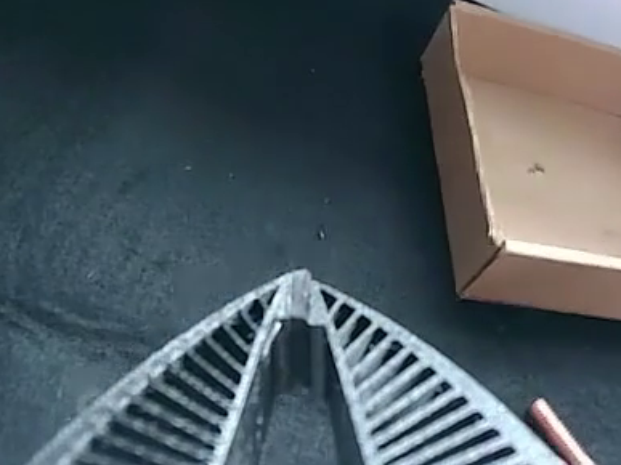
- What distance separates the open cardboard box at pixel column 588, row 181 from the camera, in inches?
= 15.2
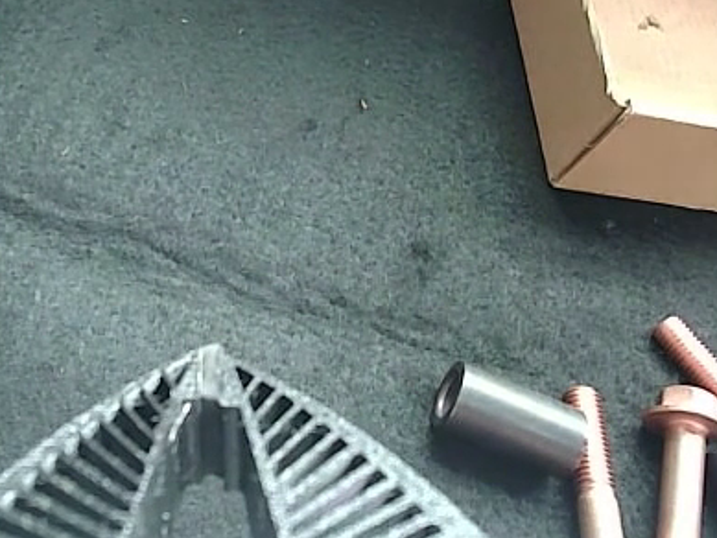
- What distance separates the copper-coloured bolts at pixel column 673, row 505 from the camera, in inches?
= 8.7
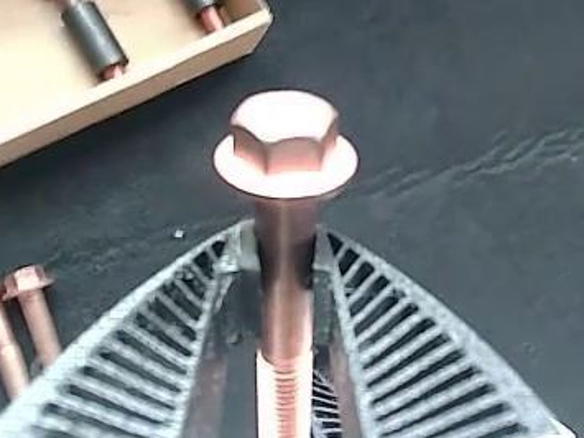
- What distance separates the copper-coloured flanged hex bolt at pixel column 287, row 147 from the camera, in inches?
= 4.7
